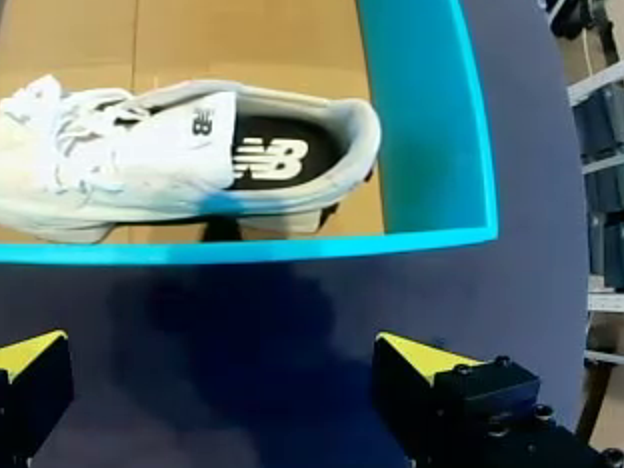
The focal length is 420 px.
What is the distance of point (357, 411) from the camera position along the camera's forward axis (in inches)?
13.97

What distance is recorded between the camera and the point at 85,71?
290 mm

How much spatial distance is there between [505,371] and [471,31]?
17.31 inches

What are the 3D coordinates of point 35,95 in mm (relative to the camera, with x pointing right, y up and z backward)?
(-169, 85, -209)

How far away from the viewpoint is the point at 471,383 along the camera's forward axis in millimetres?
88

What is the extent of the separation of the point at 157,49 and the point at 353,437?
38.1 cm

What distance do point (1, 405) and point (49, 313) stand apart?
0.863ft

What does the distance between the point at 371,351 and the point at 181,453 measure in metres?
0.184

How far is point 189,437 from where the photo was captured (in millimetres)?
309

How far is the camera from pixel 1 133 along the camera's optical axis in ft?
0.687

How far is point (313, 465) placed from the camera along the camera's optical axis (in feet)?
1.118

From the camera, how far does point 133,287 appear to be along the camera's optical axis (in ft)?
0.988

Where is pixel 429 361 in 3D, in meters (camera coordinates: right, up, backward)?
(0.033, -0.034, -0.108)

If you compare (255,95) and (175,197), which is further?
(255,95)

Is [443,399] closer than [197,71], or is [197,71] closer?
[443,399]

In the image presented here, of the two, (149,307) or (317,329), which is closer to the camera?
(149,307)

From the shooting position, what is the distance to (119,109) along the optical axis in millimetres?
215

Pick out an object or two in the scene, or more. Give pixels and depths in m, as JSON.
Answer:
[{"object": "shoe", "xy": [155, 153], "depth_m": 0.204}]
